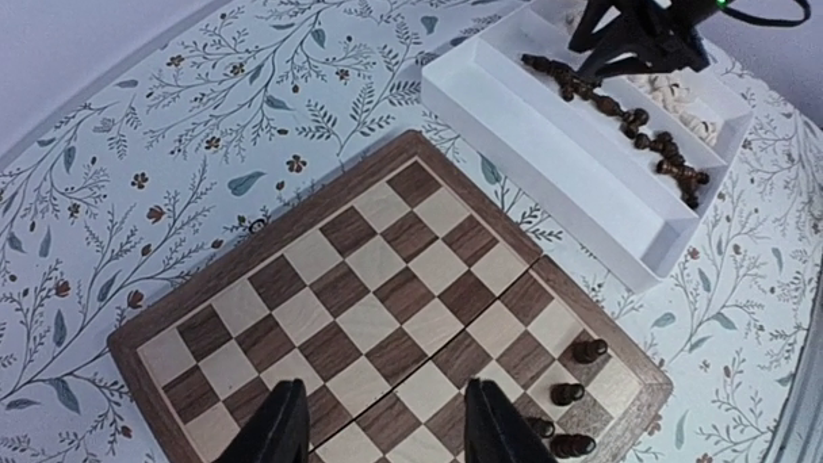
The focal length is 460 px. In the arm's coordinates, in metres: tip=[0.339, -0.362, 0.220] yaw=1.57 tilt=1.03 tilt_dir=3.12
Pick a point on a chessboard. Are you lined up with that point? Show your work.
Chessboard: pixel (394, 289)
Going straight down, the gripper lands at: (376, 423)
Gap right in the picture ≈ 0.011 m
Gap up in the picture ≈ 0.089 m
Picture right, in the arm's axes = (cos(yaw), sin(yaw)) = (cos(1.57), sin(1.57)) = (0.001, 1.000)
Picture up, in the arm's axes = (-sin(yaw), cos(yaw)) = (-1.000, 0.001)
Move = gap right * picture right + gap up * picture up = 0.011 * (0.001, 1.000) + 0.089 * (-1.000, 0.001) = (-0.089, 0.011) m
New position = tip + move = (0.339, -0.362) + (-0.089, 0.011) = (0.250, -0.351) m
Length of the move = sqrt((-0.089)^2 + 0.011^2) = 0.090 m
Lined up (within 0.02 m)? 0.090 >= 0.02, so no
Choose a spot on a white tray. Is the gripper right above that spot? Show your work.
White tray: pixel (557, 146)
Going straight down, the gripper lands at: (376, 423)
Gap right in the picture ≈ 0.159 m
Gap up in the picture ≈ 0.223 m
Picture right, in the arm's axes = (cos(yaw), sin(yaw)) = (cos(1.57), sin(1.57)) = (0.001, 1.000)
Picture up, in the arm's axes = (-sin(yaw), cos(yaw)) = (-1.000, 0.001)
Move = gap right * picture right + gap up * picture up = 0.159 * (0.001, 1.000) + 0.223 * (-1.000, 0.001) = (-0.223, 0.159) m
New position = tip + move = (0.339, -0.362) + (-0.223, 0.159) = (0.116, -0.203) m
Length of the move = sqrt((-0.223)^2 + 0.159^2) = 0.274 m
Lined up (within 0.02 m)? 0.274 >= 0.02, so no
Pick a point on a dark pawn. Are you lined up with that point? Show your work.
Dark pawn: pixel (586, 352)
Going straight down, the gripper lands at: (376, 423)
Gap right in the picture ≈ 0.134 m
Gap up in the picture ≈ 0.036 m
Picture right, in the arm's axes = (cos(yaw), sin(yaw)) = (cos(1.57), sin(1.57)) = (0.001, 1.000)
Picture up, in the arm's axes = (-sin(yaw), cos(yaw)) = (-1.000, 0.001)
Move = gap right * picture right + gap up * picture up = 0.134 * (0.001, 1.000) + 0.036 * (-1.000, 0.001) = (-0.036, 0.134) m
New position = tip + move = (0.339, -0.362) + (-0.036, 0.134) = (0.303, -0.228) m
Length of the move = sqrt((-0.036)^2 + 0.134^2) = 0.139 m
Lined up (within 0.02 m)? 0.139 >= 0.02, so no
